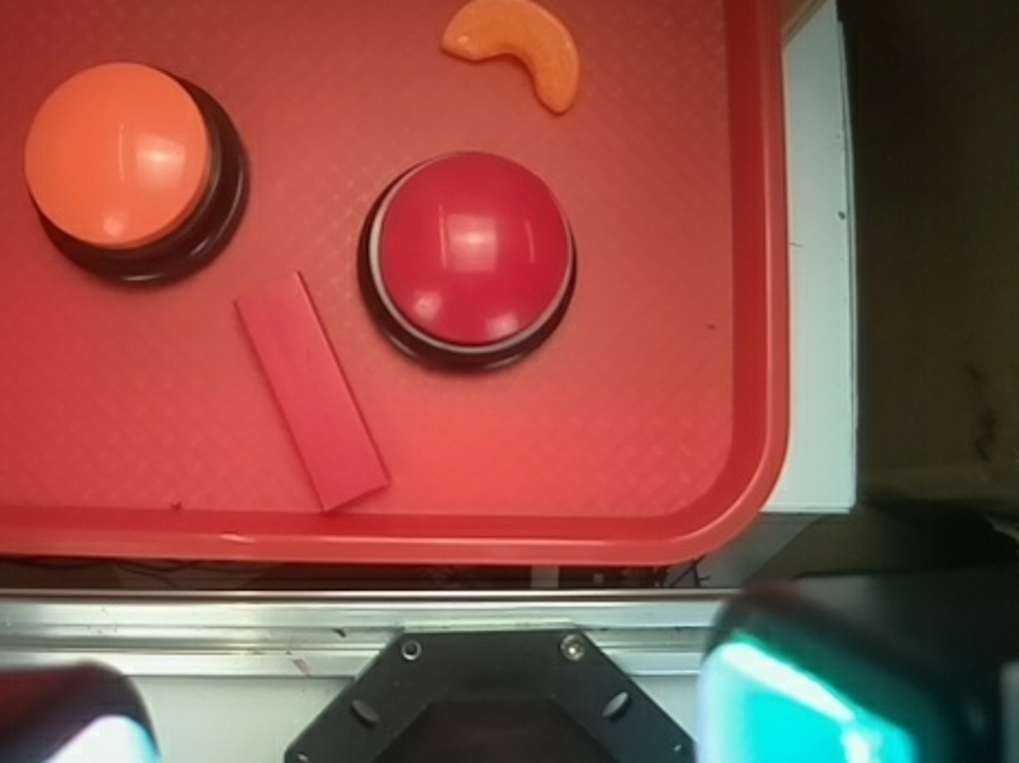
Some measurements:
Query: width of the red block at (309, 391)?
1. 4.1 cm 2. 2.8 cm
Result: 2
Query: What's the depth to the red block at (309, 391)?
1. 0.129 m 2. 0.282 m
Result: 2
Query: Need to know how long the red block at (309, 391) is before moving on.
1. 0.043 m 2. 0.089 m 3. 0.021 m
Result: 2
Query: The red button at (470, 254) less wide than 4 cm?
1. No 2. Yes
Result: 1
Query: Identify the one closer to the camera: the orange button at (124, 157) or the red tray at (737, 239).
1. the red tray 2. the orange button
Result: 2
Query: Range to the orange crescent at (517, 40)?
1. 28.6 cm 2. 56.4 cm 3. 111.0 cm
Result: 1
